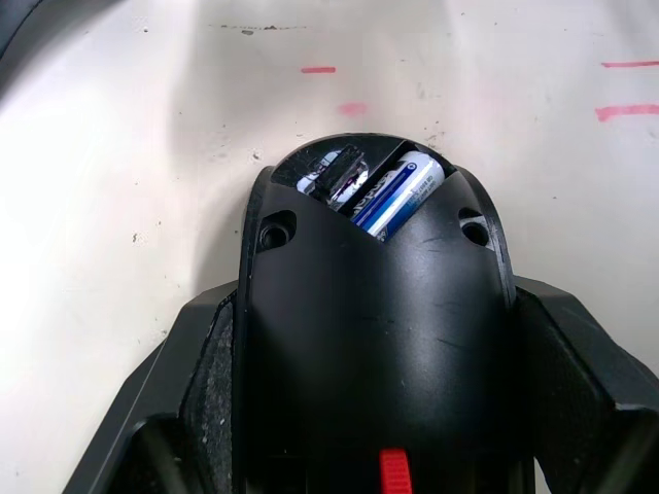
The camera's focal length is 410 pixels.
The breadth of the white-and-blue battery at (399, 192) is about 11 millimetres.
